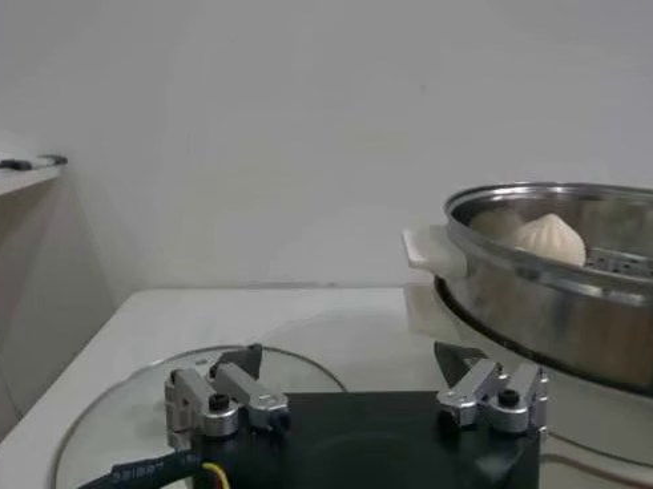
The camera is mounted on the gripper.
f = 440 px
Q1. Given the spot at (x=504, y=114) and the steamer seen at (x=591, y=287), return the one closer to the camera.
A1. steamer seen at (x=591, y=287)

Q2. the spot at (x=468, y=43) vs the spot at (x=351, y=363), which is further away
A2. spot at (x=468, y=43)

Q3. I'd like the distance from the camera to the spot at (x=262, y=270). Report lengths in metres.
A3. 0.738

